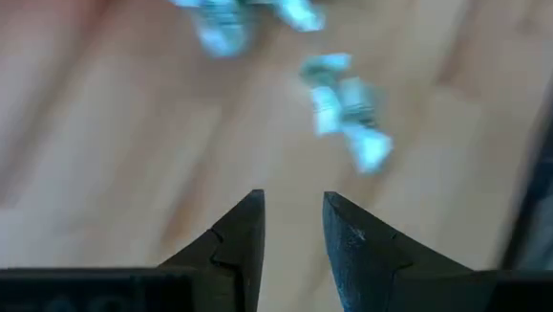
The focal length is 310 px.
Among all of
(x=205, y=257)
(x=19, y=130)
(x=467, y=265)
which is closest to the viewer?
(x=205, y=257)

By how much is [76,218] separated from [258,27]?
0.173 metres

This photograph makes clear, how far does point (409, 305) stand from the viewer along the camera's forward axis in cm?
6.1

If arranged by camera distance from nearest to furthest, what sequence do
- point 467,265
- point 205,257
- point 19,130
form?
point 205,257, point 19,130, point 467,265

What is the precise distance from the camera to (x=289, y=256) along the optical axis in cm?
20.7

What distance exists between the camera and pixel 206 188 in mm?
202

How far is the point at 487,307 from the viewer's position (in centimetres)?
4.2

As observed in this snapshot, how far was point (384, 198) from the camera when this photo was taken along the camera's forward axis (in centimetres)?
21.8

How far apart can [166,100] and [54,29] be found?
0.086 metres

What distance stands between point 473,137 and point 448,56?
2.48 inches

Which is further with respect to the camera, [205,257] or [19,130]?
[19,130]

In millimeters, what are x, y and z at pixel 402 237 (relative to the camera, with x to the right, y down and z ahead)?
(30, 19, 73)

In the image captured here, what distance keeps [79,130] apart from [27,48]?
63 millimetres

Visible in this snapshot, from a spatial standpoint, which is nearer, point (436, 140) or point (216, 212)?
point (216, 212)

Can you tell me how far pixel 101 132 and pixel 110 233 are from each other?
2.53 inches

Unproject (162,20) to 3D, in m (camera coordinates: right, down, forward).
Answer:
(-0.077, -0.091, 0.206)

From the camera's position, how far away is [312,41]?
0.219m

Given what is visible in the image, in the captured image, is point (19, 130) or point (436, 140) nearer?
point (19, 130)

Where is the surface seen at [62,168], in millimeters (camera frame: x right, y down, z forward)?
(-135, 8, 191)

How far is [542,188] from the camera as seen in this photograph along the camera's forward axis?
0.233 m

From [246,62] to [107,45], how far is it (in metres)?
0.092

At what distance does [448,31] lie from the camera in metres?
0.235

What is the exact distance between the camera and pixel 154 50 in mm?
204
